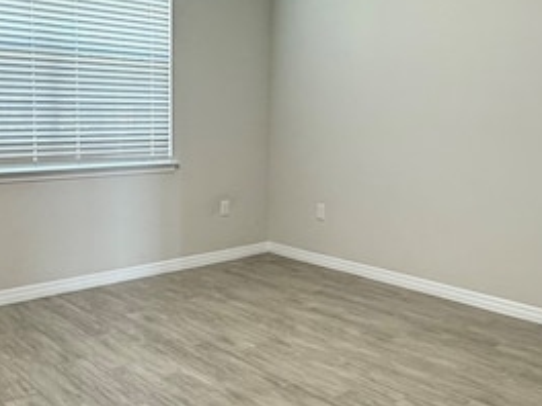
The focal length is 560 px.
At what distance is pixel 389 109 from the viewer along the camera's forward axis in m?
3.75

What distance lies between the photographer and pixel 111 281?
3.81 metres

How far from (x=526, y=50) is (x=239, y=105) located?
215 cm

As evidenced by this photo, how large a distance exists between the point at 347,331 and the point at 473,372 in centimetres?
69

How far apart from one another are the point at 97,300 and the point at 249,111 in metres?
1.89

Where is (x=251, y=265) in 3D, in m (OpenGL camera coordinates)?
(-0.15, -0.47, -4.34)

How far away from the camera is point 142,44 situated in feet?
12.4

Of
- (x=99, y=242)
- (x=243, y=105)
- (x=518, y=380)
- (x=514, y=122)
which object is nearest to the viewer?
(x=518, y=380)

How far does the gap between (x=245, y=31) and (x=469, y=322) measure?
2.67 m

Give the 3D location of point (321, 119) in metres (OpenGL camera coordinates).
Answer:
(0.38, 0.64, -4.21)

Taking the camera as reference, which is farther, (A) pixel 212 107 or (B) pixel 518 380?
(A) pixel 212 107

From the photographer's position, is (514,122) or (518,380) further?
(514,122)

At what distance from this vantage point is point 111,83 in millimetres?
3696

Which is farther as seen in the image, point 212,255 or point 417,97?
point 212,255

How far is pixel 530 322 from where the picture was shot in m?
3.16

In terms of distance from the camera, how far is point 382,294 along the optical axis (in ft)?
12.0

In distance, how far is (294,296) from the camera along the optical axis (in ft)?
11.8

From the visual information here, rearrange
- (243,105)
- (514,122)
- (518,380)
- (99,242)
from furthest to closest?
(243,105), (99,242), (514,122), (518,380)

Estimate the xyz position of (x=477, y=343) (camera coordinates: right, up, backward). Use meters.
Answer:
(1.05, -0.70, -2.88)

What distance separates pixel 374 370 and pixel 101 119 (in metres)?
2.34

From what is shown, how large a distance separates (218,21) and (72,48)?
3.80 ft

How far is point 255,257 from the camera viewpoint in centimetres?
459

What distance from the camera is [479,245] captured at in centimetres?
338
